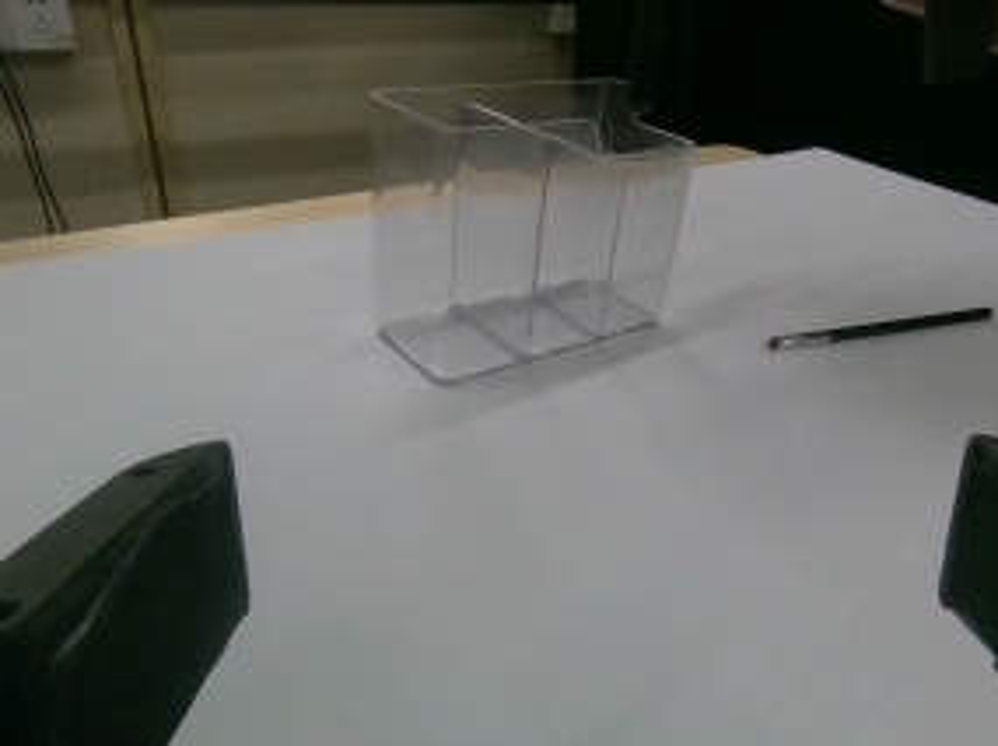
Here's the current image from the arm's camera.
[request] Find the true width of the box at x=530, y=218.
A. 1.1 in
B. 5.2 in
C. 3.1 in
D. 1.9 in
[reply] B
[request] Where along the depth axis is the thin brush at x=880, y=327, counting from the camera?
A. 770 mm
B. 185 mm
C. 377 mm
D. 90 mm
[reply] C
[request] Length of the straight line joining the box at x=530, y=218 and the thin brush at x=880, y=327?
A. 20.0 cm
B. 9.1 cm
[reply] A
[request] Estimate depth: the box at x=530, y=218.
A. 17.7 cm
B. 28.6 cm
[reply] B
